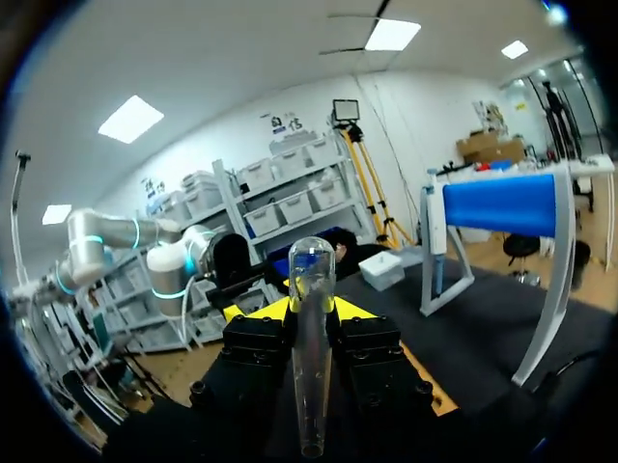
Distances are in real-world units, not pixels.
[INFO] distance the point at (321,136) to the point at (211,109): 1.44 m
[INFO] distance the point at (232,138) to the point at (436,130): 2.96 m
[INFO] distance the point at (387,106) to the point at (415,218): 1.63 m
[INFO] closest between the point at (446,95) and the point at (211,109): The point at (211,109)
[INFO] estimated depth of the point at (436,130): 2.48 m
